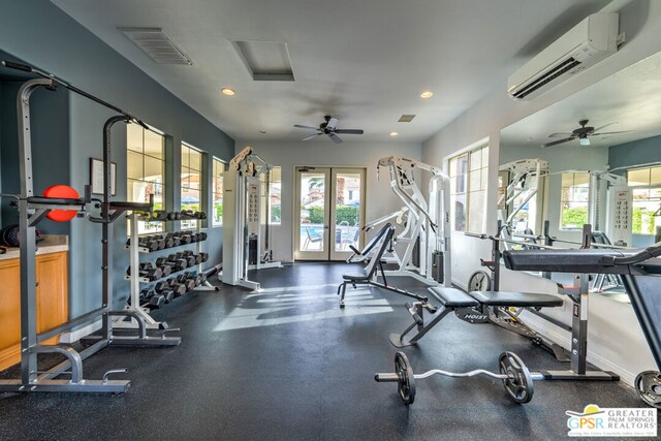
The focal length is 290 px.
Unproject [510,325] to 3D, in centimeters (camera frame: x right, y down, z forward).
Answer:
(172, 101, 278)

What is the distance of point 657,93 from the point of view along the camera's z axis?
6.55 feet

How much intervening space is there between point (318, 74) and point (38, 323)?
3.54m

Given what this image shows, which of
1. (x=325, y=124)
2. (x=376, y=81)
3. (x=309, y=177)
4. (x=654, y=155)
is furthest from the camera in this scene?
(x=309, y=177)

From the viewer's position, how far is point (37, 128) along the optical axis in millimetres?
2559

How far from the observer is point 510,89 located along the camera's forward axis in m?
2.90

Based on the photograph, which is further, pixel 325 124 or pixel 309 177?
pixel 309 177

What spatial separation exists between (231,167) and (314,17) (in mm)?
2814

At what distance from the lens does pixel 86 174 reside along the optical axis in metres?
2.72

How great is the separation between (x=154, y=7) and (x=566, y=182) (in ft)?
12.8

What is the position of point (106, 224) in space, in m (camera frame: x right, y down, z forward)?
(-1.90, 0.04, 2.46)

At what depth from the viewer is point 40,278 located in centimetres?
238

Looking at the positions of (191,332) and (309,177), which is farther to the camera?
(309,177)

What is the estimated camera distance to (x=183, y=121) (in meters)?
4.42

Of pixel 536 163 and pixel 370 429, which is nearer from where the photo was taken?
pixel 370 429

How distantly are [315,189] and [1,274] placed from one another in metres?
5.41

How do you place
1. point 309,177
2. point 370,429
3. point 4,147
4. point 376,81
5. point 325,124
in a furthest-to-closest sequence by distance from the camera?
point 309,177
point 325,124
point 376,81
point 4,147
point 370,429

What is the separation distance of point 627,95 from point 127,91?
461 cm

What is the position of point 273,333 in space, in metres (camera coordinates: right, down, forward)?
(-0.58, 1.13, 2.92)

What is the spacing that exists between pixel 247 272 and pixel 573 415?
4.62 metres

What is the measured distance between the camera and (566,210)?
2738mm

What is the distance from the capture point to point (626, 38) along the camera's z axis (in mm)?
2057

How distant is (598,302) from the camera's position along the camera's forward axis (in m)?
2.35
